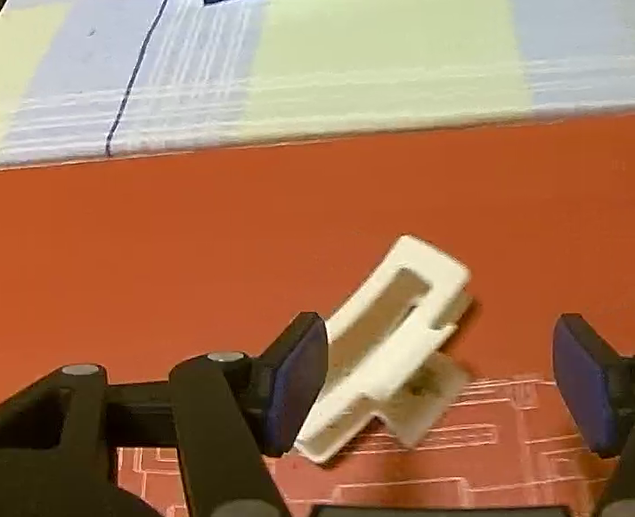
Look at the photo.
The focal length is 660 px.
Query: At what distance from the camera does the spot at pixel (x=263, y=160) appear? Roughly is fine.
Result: 32 cm
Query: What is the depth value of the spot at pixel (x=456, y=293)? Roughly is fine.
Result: 23 cm
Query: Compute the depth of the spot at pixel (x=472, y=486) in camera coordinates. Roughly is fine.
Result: 22 cm
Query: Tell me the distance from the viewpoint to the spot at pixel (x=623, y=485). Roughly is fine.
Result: 7 cm
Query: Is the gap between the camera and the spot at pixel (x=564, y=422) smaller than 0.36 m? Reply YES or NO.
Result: YES
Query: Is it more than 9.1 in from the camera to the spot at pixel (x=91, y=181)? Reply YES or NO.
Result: YES
